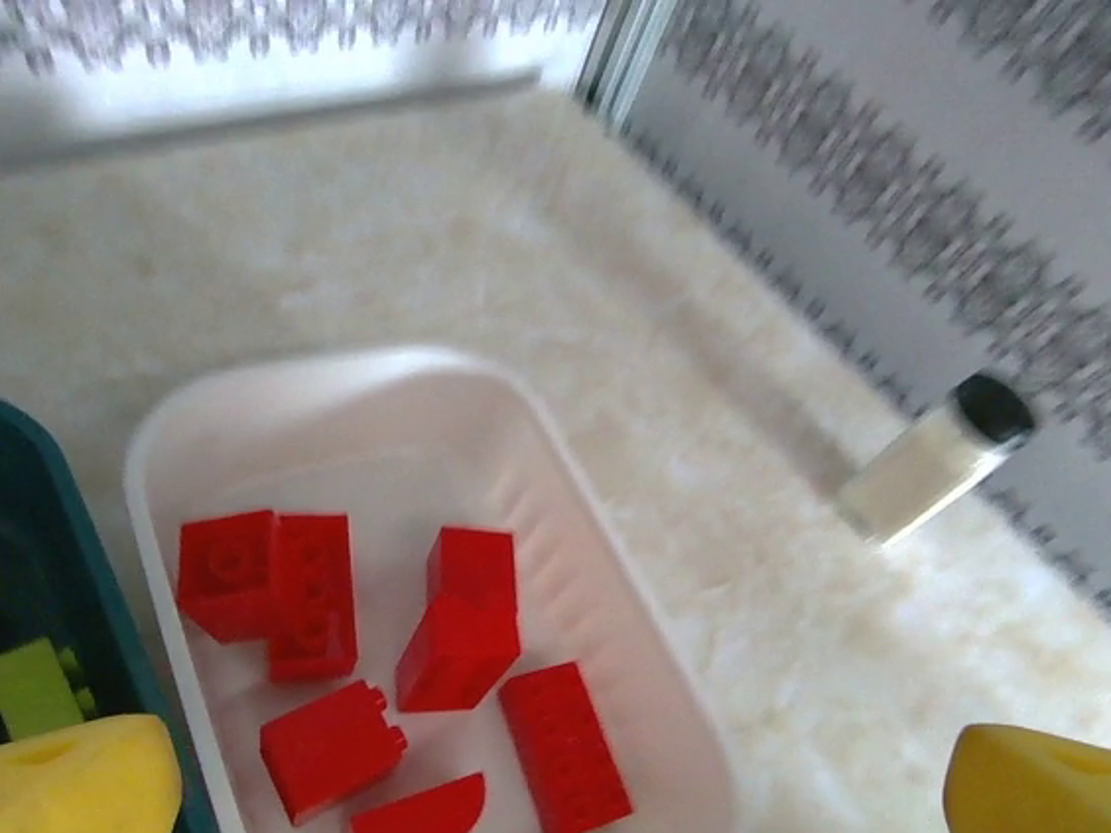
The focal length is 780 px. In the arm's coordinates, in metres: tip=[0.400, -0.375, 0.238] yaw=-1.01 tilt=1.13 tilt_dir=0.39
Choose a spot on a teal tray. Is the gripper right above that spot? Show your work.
Teal tray: pixel (40, 483)
Going straight down, the gripper lands: below the picture
Gap right in the picture ≈ -0.128 m
Gap up in the picture ≈ 0.129 m
Picture right, in the arm's axes = (cos(yaw), sin(yaw)) = (cos(-1.01), sin(-1.01)) = (0.532, -0.847)
Picture up, in the arm's axes = (-sin(yaw), cos(yaw)) = (0.847, 0.532)
Move = gap right × picture right + gap up × picture up = -0.128 × (0.532, -0.847) + 0.129 × (0.847, 0.532) = (0.041, 0.177) m
Goal = tip + move = (0.400, -0.375) + (0.041, 0.177) = (0.441, -0.198) m
Length of the move = √(0.041² + 0.177²) = 0.182 m
Lined up (within 0.02 m)? 0.182 ≥ 0.02, so no
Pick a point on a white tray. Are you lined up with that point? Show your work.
White tray: pixel (617, 611)
Going straight down, the gripper lands: below the picture
Gap right in the picture ≈ 0.086 m
Gap up in the picture ≈ 0.116 m
Picture right, in the arm's axes = (cos(yaw), sin(yaw)) = (cos(-1.01), sin(-1.01)) = (0.532, -0.847)
Picture up, in the arm's axes = (-sin(yaw), cos(yaw)) = (0.847, 0.532)
Move = gap right × picture right + gap up × picture up = 0.086 × (0.532, -0.847) + 0.116 × (0.847, 0.532) = (0.144, -0.011) m
Goal = tip + move = (0.400, -0.375) + (0.144, -0.011) = (0.544, -0.386) m
Length of the move = √(0.144² + (-0.011)²) = 0.144 m
Lined up (within 0.02 m)? 0.144 ≥ 0.02, so no
